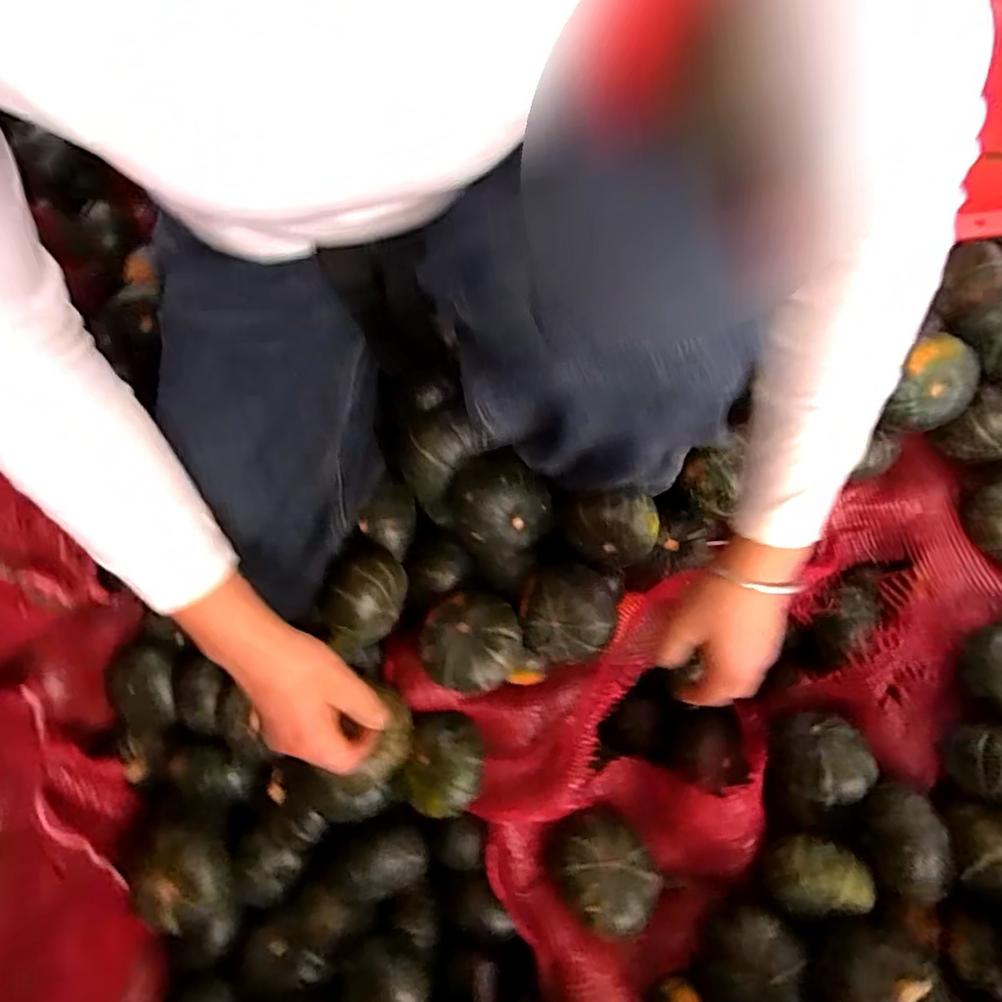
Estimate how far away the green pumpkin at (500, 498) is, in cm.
55.4
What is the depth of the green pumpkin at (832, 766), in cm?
56.1
